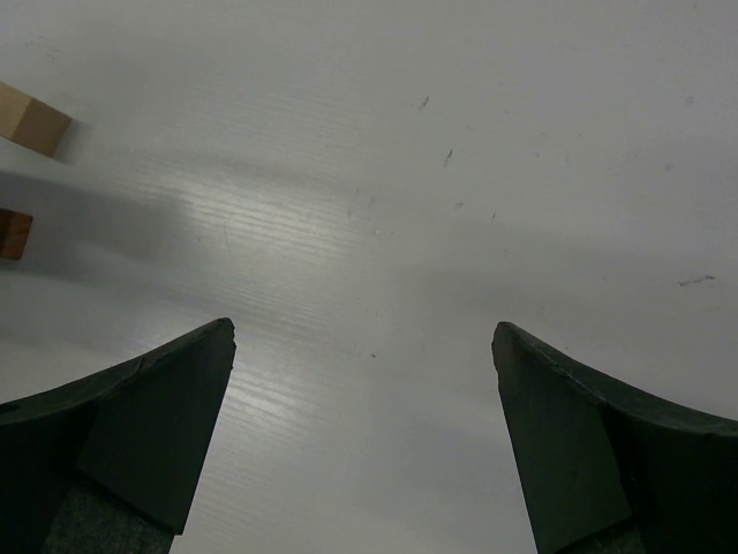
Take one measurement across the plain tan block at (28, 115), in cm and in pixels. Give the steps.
Actual span: about 2.9 cm
Opposite edges: (15, 143), (36, 99)
Span in the image = sqrt((36 - 15)^2 + (143 - 99)^2) = 49 px
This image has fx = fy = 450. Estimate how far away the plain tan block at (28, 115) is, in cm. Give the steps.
Depth = focal length * actual span / span in the image = 450 * 2.9 / 49 = 26.6 cm
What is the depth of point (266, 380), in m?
0.264
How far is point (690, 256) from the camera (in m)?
0.240
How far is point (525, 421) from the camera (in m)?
0.115
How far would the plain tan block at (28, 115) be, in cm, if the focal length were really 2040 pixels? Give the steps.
Depth = focal length * actual span / span in the image = 2040 * 2.9 / 49 = 120.7 cm
